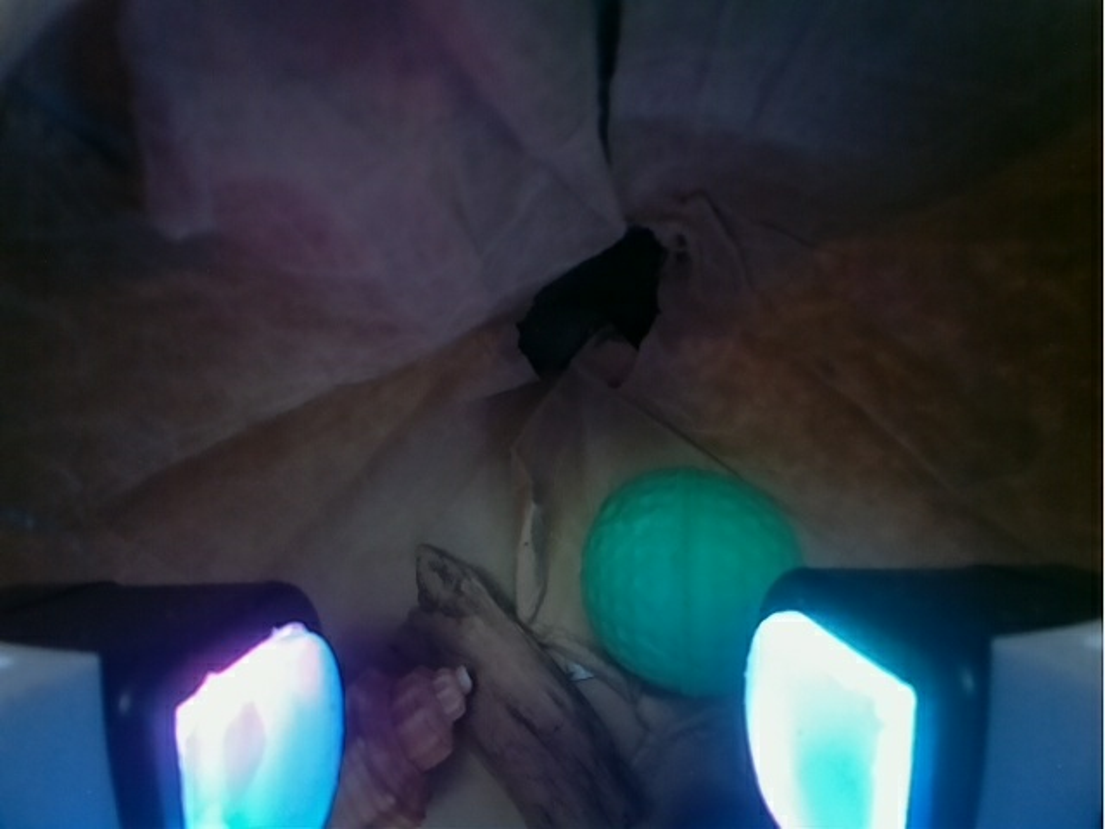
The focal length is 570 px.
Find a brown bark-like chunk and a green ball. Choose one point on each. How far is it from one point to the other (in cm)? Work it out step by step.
Brown bark-like chunk: at (520, 676), depth: about 10.3 cm
Green ball: at (682, 579), depth: about 8.7 cm
Difference in the image plane: about 3.4 cm
Depth difference = 10.3 - 8.7 = 1.6 cm
Straight-line distance = sqrt(difference in the image plane^2 + depth difference^2) = sqrt(3.4^2 + 1.6^2) = 3.8 cm
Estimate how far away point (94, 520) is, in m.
0.083
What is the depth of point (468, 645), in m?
0.104
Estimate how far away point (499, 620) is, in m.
0.108
